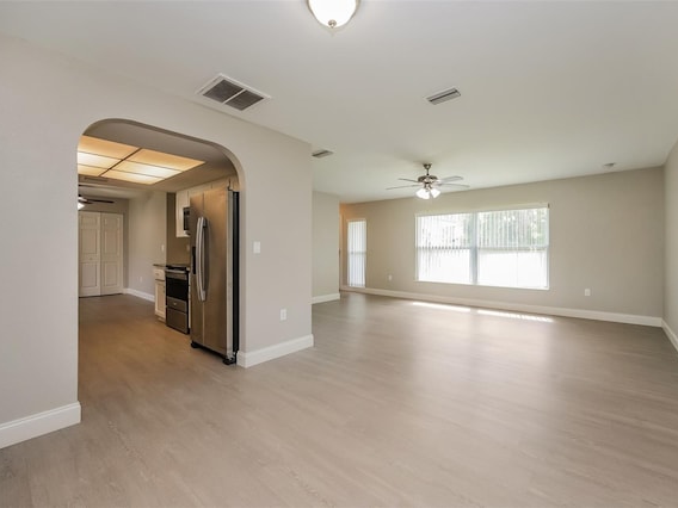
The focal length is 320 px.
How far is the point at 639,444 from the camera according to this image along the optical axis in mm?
1933

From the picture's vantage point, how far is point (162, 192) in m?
7.37

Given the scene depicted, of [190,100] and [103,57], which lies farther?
[190,100]

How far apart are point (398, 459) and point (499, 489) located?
554 millimetres

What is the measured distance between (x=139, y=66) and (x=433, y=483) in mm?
3398

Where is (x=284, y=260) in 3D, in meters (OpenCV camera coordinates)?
(-0.63, 0.08, 3.82)

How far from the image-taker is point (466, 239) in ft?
23.5

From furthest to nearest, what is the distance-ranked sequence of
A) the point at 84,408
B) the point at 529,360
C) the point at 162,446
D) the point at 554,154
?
the point at 554,154, the point at 529,360, the point at 84,408, the point at 162,446

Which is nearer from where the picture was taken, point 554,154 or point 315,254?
point 554,154

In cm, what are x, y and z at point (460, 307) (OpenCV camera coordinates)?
(267, 116, 676)

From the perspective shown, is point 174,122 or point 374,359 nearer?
point 174,122

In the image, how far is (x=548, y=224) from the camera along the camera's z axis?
5989 millimetres

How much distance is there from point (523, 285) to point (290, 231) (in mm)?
5120

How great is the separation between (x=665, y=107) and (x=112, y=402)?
18.6ft

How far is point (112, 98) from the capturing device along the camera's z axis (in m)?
2.55

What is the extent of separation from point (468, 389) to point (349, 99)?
2857 mm

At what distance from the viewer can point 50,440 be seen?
2.19 meters

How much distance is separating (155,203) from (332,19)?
751cm

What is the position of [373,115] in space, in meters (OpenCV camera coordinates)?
(0.36, -1.41, 3.20)

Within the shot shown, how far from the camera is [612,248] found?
209 inches

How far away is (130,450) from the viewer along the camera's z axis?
2.06m

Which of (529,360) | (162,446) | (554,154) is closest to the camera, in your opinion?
(162,446)

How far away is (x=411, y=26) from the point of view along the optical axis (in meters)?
1.92
